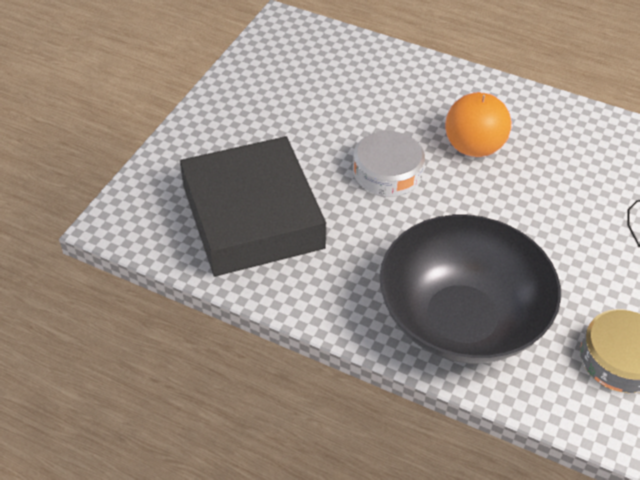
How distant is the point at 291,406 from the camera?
5.741ft

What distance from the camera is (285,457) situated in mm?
1683

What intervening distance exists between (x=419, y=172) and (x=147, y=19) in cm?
159.2

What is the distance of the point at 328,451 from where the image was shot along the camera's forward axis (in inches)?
66.59

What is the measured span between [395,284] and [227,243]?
18.5cm

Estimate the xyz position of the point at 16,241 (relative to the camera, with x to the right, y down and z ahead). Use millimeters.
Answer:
(-647, 3, 1999)

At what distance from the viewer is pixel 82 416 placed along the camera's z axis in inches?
68.12

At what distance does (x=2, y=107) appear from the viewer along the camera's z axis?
89.36 inches

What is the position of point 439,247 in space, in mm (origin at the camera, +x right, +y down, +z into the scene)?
(131, 8, 1032)

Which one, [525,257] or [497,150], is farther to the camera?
[497,150]

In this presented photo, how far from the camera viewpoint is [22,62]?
237.9 cm

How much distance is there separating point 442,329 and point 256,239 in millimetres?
220

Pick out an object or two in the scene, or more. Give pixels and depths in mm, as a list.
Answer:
- bowl [470,288]: 1026 mm
- box [252,205]: 1043 mm

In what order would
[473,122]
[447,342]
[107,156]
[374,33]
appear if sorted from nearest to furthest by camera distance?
[447,342], [473,122], [374,33], [107,156]

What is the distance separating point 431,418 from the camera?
173.8 cm

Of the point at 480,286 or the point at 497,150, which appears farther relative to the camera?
the point at 497,150

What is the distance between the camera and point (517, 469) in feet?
5.49

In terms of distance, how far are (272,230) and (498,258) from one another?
249mm
